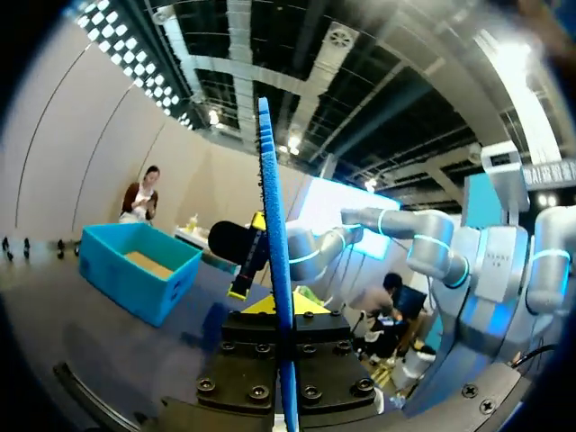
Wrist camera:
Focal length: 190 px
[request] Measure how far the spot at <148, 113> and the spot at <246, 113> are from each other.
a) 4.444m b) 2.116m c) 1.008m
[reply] a) 4.444m
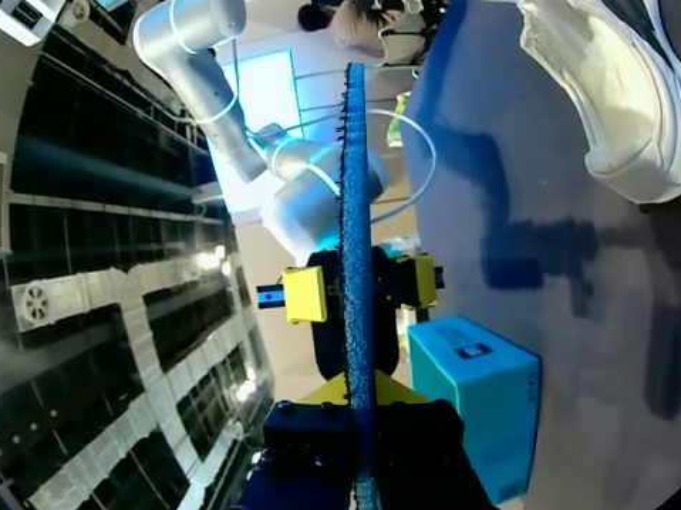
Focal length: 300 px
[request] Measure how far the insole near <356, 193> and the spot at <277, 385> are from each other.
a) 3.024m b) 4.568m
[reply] a) 3.024m
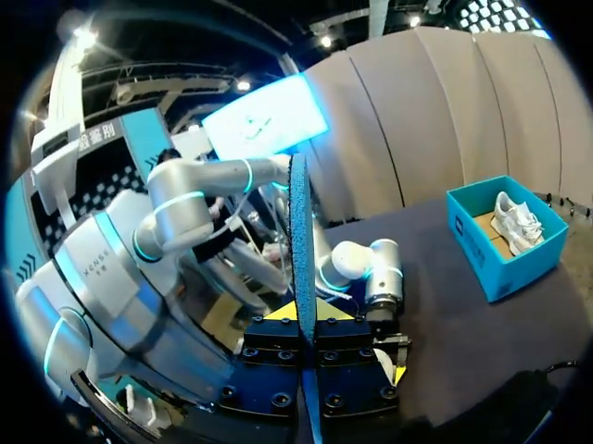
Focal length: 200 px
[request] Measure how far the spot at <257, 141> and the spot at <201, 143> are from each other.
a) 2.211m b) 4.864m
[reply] a) 2.211m
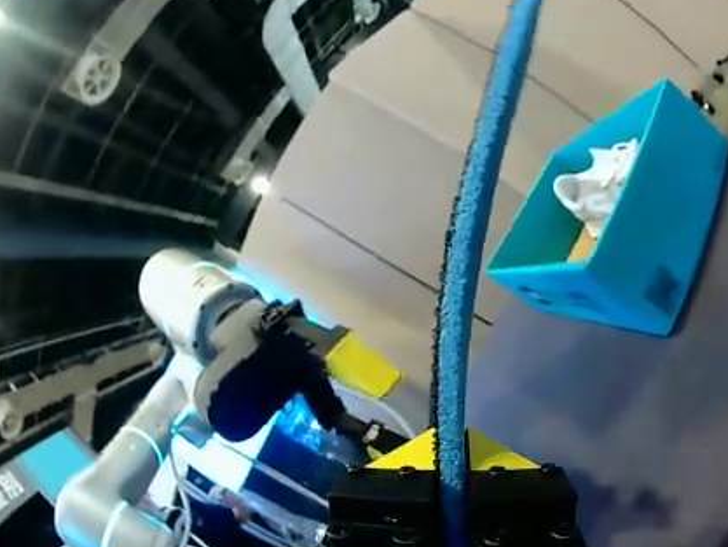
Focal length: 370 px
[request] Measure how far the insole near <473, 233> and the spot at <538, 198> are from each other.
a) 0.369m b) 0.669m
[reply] b) 0.669m
